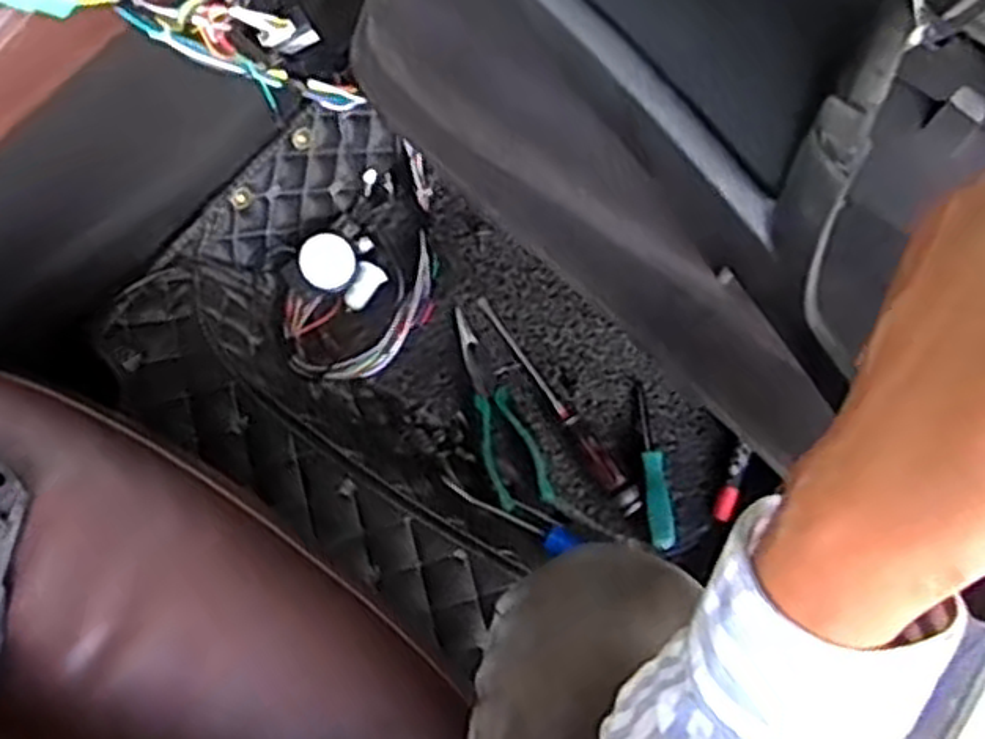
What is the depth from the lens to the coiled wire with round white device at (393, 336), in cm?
86.7
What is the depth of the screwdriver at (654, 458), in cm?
85.9
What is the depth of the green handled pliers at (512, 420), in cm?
86.7
